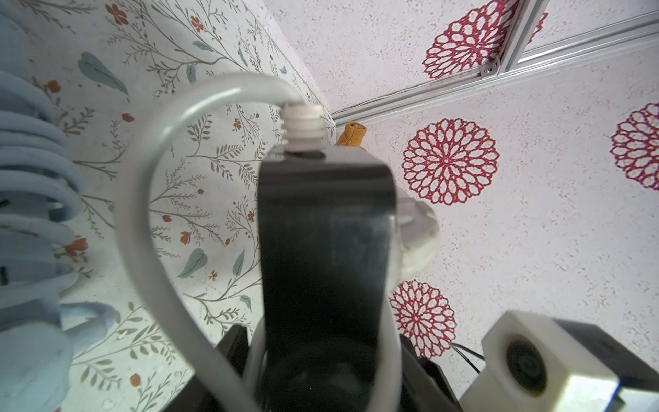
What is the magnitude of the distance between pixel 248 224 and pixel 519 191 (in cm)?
58.7

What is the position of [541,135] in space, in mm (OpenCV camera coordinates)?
(502, -141, 506)

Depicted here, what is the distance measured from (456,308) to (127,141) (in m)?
0.65

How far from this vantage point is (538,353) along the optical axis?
0.09 metres

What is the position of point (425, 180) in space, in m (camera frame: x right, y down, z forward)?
(0.293, -0.058, 0.600)

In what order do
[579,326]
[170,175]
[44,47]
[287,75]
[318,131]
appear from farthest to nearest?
[287,75]
[170,175]
[44,47]
[579,326]
[318,131]

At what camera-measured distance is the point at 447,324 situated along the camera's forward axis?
0.54 metres

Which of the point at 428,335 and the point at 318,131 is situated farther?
the point at 428,335

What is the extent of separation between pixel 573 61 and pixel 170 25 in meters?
0.76

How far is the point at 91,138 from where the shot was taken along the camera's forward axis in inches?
6.18

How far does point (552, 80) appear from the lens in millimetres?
509

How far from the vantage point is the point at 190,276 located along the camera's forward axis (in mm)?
209

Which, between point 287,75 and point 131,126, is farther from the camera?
point 287,75

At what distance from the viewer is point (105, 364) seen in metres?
0.15

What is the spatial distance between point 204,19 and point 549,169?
682mm

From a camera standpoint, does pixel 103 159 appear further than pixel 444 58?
No

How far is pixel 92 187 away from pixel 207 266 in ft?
0.35

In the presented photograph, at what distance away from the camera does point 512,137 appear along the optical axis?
529mm

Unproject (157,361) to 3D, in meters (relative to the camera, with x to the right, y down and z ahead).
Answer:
(-0.120, 0.113, 0.177)

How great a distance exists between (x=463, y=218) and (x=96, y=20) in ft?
2.18

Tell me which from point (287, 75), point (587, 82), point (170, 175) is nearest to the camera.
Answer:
point (170, 175)

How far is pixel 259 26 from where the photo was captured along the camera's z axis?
14.11 inches

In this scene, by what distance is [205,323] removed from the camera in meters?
0.22
